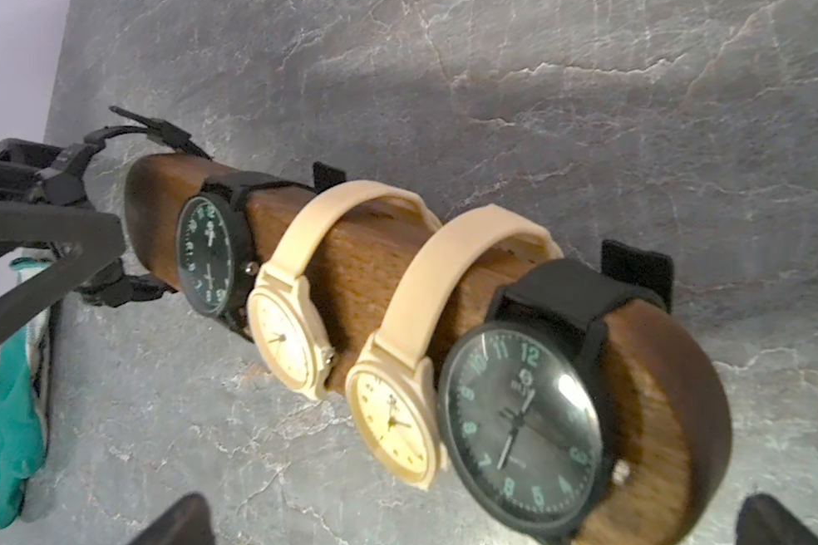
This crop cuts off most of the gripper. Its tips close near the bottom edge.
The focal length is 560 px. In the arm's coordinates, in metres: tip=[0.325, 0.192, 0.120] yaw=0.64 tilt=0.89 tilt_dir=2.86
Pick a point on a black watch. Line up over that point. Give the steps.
Black watch: at (524, 395)
Spot straight below the gripper: (527, 508)
Error right in the image ≈ 0.001 m
Error up in the image ≈ 0.020 m
Image right, in the arm's axes = (cos(yaw), sin(yaw)) = (cos(0.64), sin(0.64)) = (0.802, 0.597)
Image up, in the arm's axes = (-sin(yaw), cos(yaw)) = (-0.597, 0.802)
Move = error right · image right + error up · image up = 0.001 · (0.802, 0.597) + 0.020 · (-0.597, 0.802) = (-0.011, 0.017) m
Target = tip + move = (0.325, 0.192) + (-0.011, 0.017) = (0.314, 0.209) m
Length of the move = √((-0.011)² + 0.017²) = 0.02025 m
Lined up to begin with (within 0.02 m)? 0.02025 ≥ 0.02, so no
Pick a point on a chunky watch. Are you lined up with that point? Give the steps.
Chunky watch: at (286, 321)
Spot straight below the gripper: (527, 508)
Error right in the image ≈ -0.076 m
Error up in the image ≈ 0.034 m
Image right, in the arm's axes = (cos(yaw), sin(yaw)) = (cos(0.64), sin(0.64)) = (0.802, 0.597)
Image up, in the arm's axes = (-sin(yaw), cos(yaw)) = (-0.597, 0.802)
Move = error right · image right + error up · image up = -0.076 · (0.802, 0.597) + 0.034 · (-0.597, 0.802) = (-0.081, -0.018) m
Target = tip + move = (0.325, 0.192) + (-0.081, -0.018) = (0.244, 0.174) m
Length of the move = √((-0.081)² + (-0.018)²) = 0.083 m
Lined up (within 0.02 m)? 0.083 ≥ 0.02, so no
